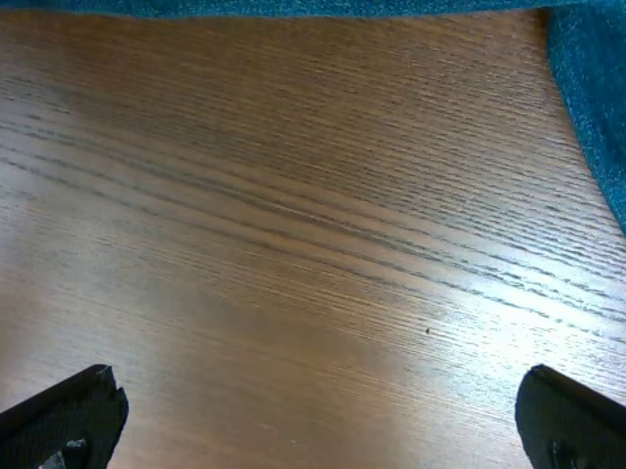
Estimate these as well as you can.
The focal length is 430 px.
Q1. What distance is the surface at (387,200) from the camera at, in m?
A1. 0.172 m.

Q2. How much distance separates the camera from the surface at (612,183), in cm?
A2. 15.0 cm.

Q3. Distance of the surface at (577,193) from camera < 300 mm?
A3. Yes.

